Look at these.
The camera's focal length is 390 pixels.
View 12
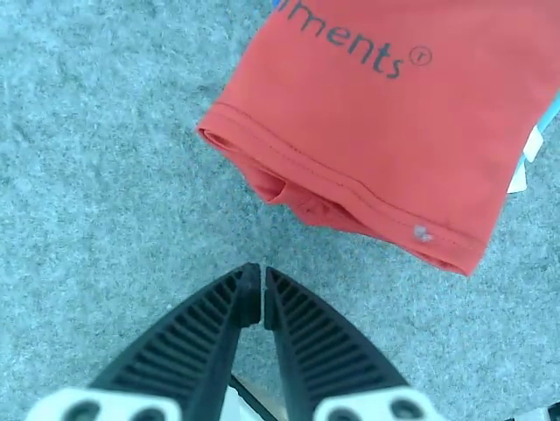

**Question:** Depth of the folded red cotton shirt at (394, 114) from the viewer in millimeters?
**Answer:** 199 mm

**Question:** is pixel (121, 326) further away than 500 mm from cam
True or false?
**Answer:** false

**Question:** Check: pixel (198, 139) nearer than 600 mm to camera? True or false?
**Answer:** true

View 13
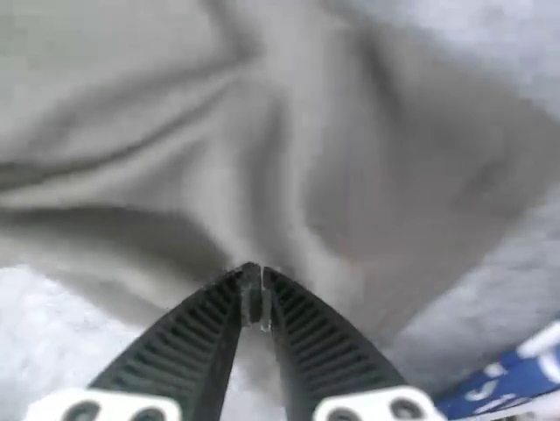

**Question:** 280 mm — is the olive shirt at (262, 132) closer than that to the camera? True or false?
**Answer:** true

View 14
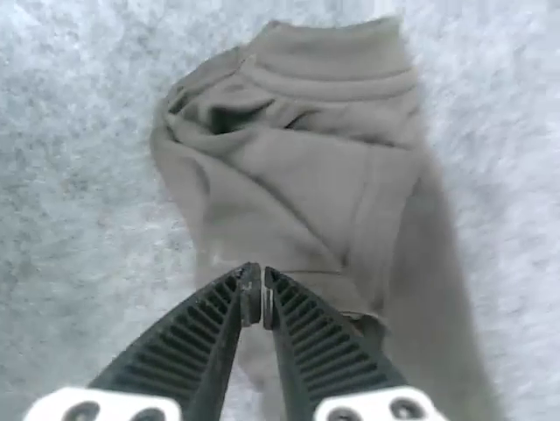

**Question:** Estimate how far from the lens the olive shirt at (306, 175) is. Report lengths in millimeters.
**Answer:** 169 mm

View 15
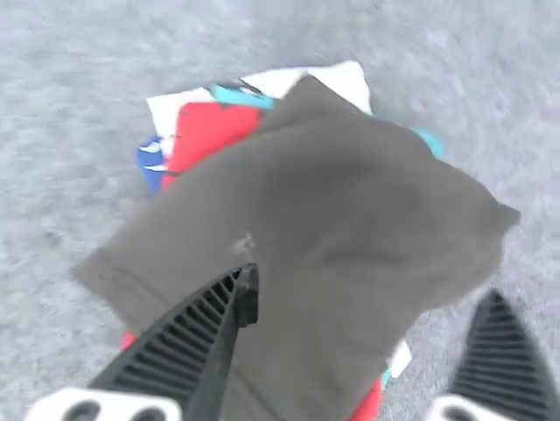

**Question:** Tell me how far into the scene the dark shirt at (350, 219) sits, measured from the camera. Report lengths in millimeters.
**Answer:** 228 mm

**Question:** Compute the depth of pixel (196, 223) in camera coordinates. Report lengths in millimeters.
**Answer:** 222 mm

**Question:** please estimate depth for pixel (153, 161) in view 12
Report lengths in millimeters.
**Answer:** 249 mm

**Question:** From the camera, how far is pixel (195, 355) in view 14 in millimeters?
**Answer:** 90 mm

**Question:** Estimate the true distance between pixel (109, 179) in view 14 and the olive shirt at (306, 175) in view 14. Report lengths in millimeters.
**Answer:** 86 mm

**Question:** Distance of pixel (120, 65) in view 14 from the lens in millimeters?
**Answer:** 161 mm

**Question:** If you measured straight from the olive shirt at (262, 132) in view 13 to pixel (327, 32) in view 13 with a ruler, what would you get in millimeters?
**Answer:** 38 mm

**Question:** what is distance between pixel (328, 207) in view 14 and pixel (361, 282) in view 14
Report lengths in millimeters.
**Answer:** 40 mm

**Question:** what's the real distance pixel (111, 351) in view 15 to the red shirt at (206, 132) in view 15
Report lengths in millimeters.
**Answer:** 161 mm

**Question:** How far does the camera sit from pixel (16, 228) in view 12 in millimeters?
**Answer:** 236 mm

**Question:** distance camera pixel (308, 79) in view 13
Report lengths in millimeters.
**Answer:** 125 mm

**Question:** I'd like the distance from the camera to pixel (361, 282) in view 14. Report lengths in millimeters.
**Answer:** 184 mm

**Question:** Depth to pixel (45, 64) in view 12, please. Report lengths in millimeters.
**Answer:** 240 mm

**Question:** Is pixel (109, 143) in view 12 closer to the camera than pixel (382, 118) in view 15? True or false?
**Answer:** true

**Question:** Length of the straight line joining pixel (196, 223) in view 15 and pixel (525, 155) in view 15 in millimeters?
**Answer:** 267 mm

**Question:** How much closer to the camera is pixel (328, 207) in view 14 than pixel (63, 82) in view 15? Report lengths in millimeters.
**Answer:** 126 mm

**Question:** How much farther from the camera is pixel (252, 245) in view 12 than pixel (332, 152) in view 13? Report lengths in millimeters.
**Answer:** 120 mm

